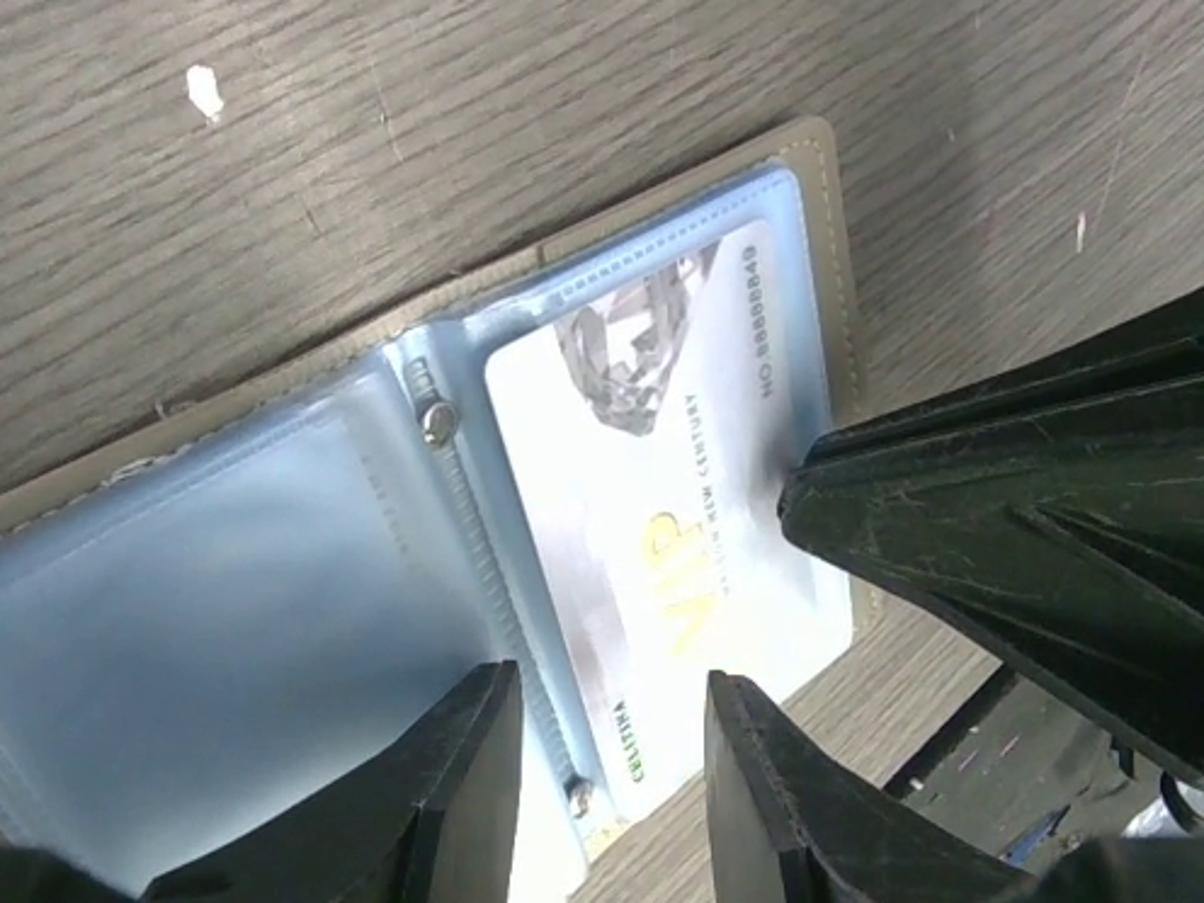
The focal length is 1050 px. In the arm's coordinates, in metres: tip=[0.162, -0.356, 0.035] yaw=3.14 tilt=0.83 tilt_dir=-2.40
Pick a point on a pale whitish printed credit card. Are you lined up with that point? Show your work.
Pale whitish printed credit card: at (644, 387)
Going straight down, the gripper lands at: (560, 665)
Error right in the picture ≈ 0.016 m
Error up in the picture ≈ 0.040 m
Picture right, in the arm's axes = (cos(yaw), sin(yaw)) = (cos(3.14), sin(3.14)) = (-1.000, 0.002)
Picture up, in the arm's axes = (-sin(yaw), cos(yaw)) = (-0.002, -1.000)
Move = error right × picture right + error up × picture up = 0.016 × (-1.000, 0.002) + 0.040 × (-0.002, -1.000) = (-0.016, -0.040) m
Target = tip + move = (0.162, -0.356) + (-0.016, -0.040) = (0.146, -0.396) m
Distance to move = √((-0.016)² + (-0.040)²) = 0.043 m
Lined up (within 0.02 m)? 0.043 ≥ 0.02, so no
